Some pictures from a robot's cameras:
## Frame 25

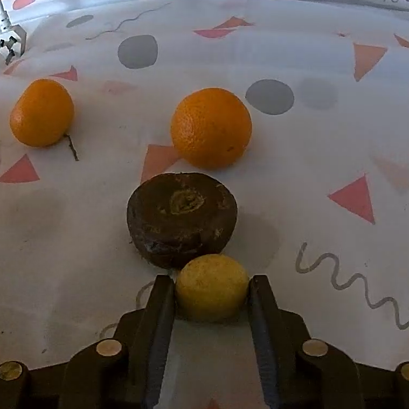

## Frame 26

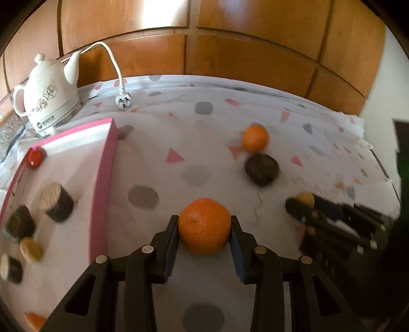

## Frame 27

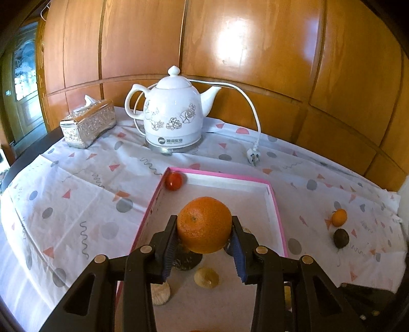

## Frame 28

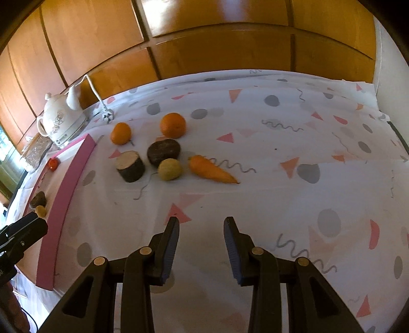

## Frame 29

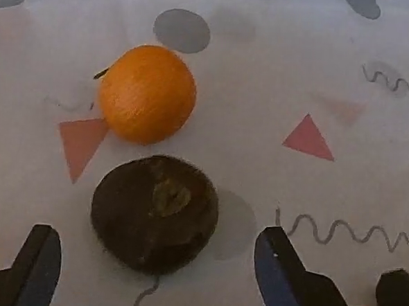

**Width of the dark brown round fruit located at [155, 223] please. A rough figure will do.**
~42 millimetres.

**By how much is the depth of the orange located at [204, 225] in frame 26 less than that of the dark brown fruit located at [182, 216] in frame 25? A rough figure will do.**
28 millimetres.

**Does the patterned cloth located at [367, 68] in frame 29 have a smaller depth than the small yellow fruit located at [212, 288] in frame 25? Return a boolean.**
False

